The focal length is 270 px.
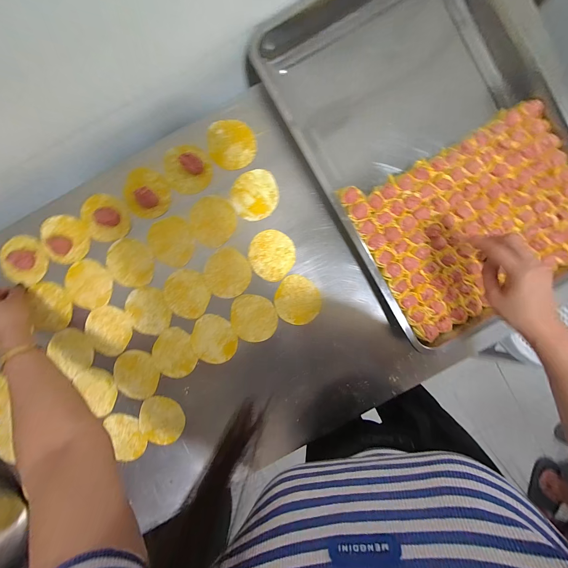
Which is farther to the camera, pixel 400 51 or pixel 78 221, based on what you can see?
pixel 400 51

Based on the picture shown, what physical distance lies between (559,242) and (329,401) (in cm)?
47.2

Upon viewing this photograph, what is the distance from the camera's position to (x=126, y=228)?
472mm

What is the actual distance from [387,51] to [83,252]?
32.02 inches

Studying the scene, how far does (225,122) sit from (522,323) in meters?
0.523

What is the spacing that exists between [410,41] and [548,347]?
0.706 m

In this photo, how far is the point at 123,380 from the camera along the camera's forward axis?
1.593 ft

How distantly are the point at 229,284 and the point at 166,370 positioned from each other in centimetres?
19.6

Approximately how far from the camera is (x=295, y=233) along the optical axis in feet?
1.571

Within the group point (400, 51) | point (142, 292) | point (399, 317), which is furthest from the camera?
point (400, 51)

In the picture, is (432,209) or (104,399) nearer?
(432,209)

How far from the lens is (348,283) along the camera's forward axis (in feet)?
1.589

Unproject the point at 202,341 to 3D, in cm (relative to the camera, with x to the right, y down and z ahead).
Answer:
(-14.8, 10.5, 48.4)

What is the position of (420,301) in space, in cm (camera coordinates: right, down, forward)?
(23.0, 3.0, 45.0)

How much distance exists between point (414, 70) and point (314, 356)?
2.340 feet

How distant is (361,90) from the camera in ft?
2.355

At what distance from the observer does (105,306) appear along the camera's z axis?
0.482 metres

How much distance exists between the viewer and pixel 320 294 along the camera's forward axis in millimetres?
490

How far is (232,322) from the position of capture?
479 millimetres

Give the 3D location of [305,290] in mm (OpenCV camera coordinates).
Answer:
(39, 12, 478)

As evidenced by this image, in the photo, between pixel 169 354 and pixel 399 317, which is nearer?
pixel 399 317

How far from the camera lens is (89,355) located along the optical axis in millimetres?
485

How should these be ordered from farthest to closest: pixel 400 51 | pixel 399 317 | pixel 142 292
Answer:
pixel 400 51 > pixel 142 292 > pixel 399 317
